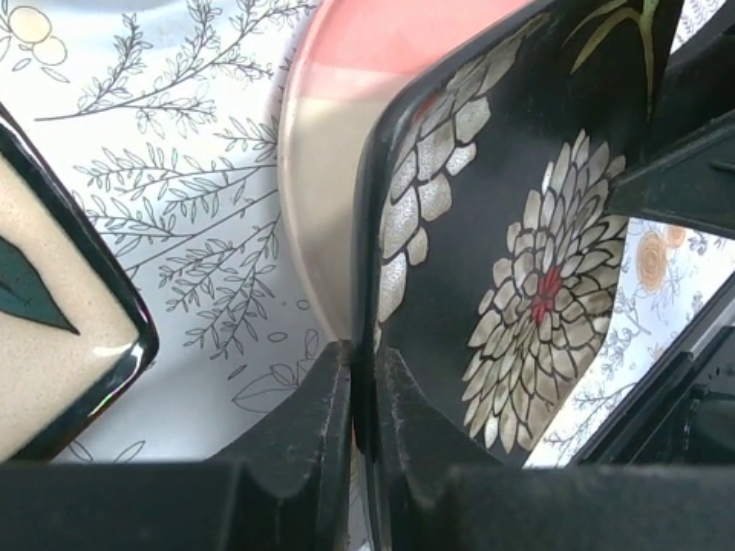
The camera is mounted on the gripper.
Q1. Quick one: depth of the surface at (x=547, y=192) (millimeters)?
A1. Approx. 200 mm.

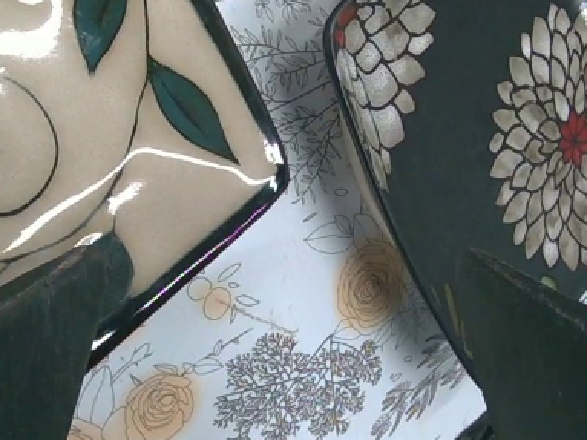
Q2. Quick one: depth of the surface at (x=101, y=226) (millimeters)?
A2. Approx. 166 mm.

